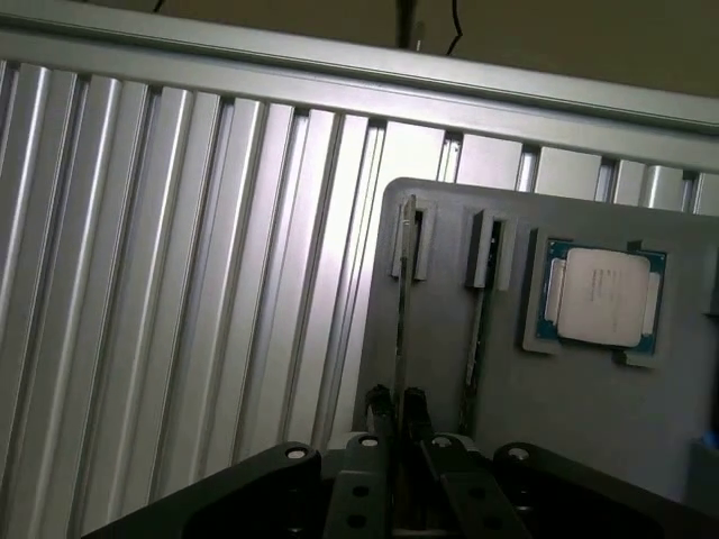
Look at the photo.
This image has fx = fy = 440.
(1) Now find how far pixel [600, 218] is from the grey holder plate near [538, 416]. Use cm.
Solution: 10.1 cm
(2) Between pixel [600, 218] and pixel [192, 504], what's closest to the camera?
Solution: pixel [192, 504]
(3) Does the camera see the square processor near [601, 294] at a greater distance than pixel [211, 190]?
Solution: nope
